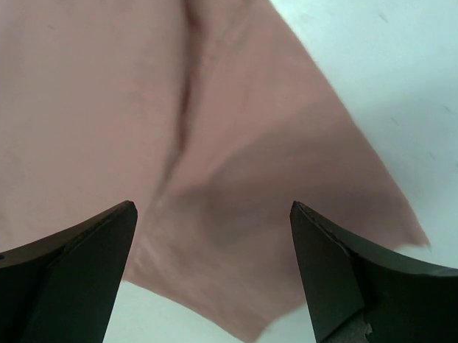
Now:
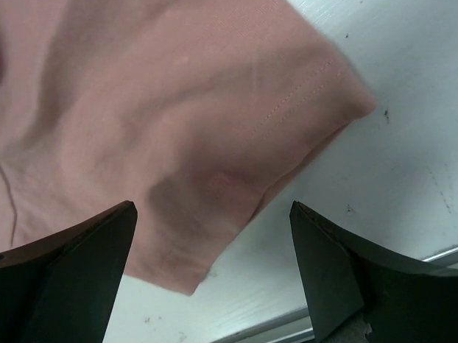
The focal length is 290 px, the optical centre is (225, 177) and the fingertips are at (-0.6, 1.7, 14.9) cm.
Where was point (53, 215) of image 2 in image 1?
[163, 258]
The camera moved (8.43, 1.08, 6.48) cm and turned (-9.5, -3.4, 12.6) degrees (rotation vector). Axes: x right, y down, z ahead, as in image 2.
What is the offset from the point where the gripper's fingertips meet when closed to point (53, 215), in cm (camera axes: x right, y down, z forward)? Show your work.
In image 1: (163, 258)
Lens distortion: small
Without the rotation = (163, 258) rotated by (9.5, 3.4, -12.6) degrees = (196, 217)
Disparity in x = 196 - 53 = 143 px
Pixels from centre = 196 - 225 = -29 px
Depth = (focal length * move right - pixels from centre * move ahead) / disparity = (290 * 8.43 - (-29) * 6.48) / 143 = (2444.7 - (-187.92)) / 143 = 2632.62 / 143 = 18.4 cm
Right of the camera ≈ -11.1 cm
Down from the camera ≈ 2.4 cm
From the fingertips = (right, down, depth) - fingertips = (-11.1, 2.4, 18.4) - (-0.6, 1.7, 14.9) = (-10.5, 0.7, 3.5) cm
Is that point where the fingertips would close? no
